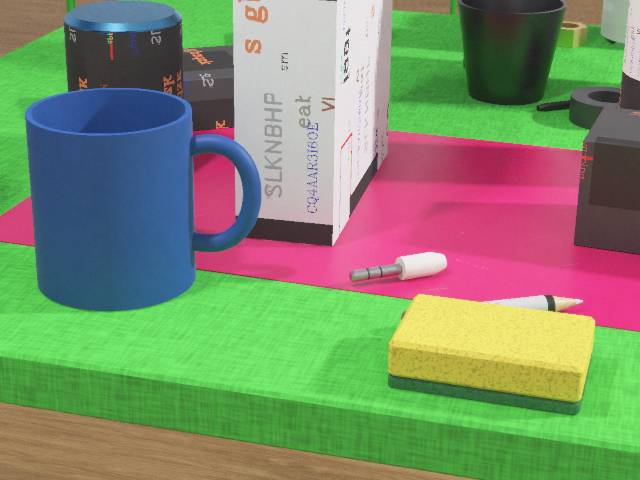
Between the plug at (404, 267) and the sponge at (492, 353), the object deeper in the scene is the plug.
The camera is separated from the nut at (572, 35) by 121.2 centimeters.
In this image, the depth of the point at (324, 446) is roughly 60.8 centimeters.
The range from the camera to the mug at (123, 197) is 66.0 centimeters.
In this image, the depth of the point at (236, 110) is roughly 74.7 centimeters.
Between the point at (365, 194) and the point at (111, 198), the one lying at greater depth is the point at (365, 194).
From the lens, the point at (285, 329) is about 66.7 centimeters away.
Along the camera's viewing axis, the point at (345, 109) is 76.2 centimeters out.
